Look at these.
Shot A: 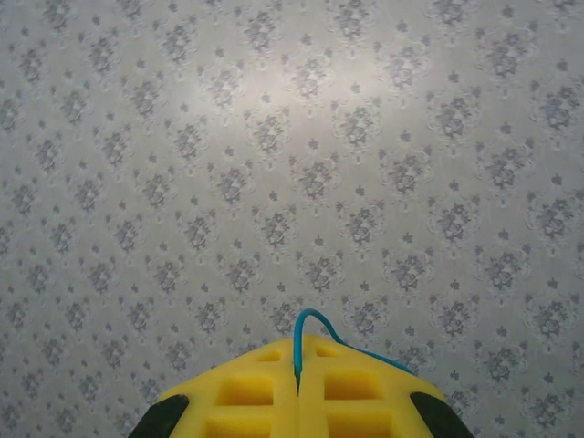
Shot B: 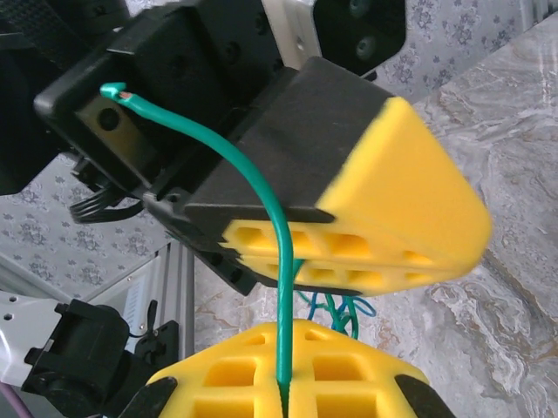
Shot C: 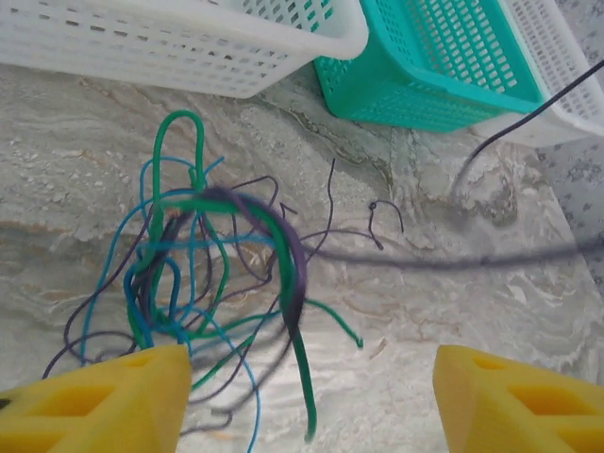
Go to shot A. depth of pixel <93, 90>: 51 cm
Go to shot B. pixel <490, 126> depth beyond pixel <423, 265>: 34 cm
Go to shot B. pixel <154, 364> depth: 42 cm
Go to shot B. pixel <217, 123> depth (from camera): 11 cm
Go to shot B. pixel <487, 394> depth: 23 cm
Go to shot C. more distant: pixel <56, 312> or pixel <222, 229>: Pixel <222, 229>
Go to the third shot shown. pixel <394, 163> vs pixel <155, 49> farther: Pixel <394, 163>
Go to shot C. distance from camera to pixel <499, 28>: 43 cm
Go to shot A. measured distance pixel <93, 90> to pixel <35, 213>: 22 cm
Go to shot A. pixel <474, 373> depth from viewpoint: 48 cm
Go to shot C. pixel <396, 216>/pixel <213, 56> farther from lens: Pixel <396, 216>
